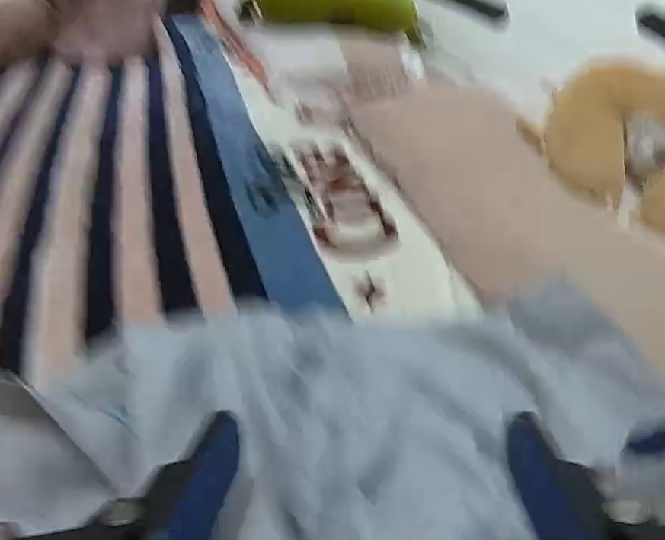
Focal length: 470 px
If I drew a straight line from pixel (438, 255) to pixel (87, 142), how long would it be in cm? 45.7 cm
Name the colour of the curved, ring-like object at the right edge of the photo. Yellowish tan
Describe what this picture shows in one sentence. A blurry close view shows two dark blue gripper fingers at a pale grey-blue cloth, with striped, printed and plain pinkish fabrics lying beyond it on a white surface.
Camera-to-striped blanket at (71, 178) range in cm? 45.8 cm
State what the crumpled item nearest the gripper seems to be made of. Soft woven fabric
Between pixel (498, 204) and the striped blanket at (71, 178), what's the distance in cm? 49.8 cm
In this photo, does pixel (87, 142) lie less than 29 cm from the point the shot was taken from? nope
